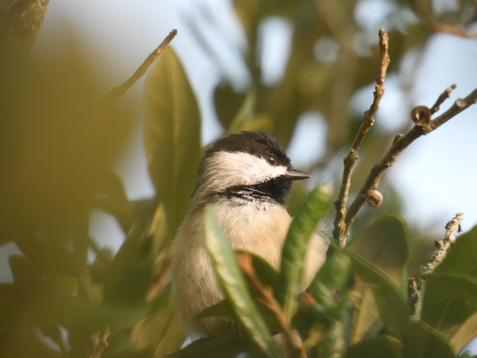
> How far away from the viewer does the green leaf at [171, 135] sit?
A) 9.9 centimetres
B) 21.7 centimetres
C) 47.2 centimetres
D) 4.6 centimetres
B) 21.7 centimetres
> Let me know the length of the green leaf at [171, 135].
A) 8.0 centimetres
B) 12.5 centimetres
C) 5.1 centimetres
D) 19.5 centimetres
C) 5.1 centimetres
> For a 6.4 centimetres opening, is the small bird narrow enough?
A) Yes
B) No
A) Yes
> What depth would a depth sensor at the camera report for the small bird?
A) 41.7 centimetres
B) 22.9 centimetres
B) 22.9 centimetres
